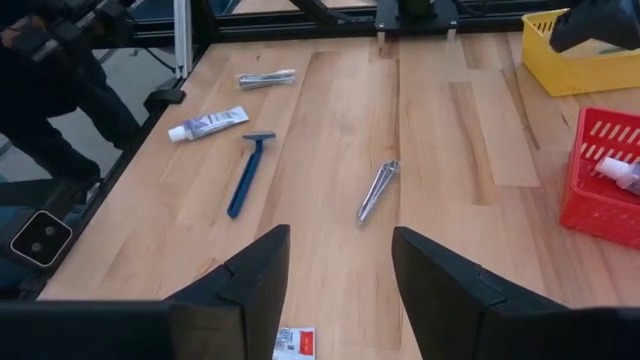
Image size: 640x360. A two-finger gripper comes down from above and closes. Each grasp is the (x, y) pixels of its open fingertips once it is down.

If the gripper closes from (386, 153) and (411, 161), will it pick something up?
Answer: No

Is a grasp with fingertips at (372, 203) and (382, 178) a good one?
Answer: No

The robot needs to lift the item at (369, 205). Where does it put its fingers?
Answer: [[362, 184], [393, 197]]

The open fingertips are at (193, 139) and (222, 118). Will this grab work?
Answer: No

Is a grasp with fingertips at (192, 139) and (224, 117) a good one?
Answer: No

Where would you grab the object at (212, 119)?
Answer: [[207, 113], [228, 138]]

